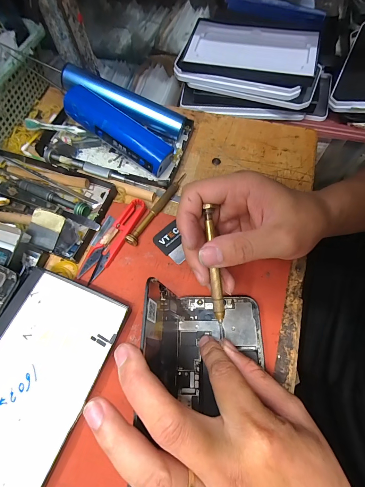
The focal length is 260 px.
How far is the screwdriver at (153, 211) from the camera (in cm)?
29.0
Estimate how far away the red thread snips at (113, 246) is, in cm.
27.4
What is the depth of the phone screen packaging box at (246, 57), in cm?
35.0
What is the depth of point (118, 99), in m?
0.305
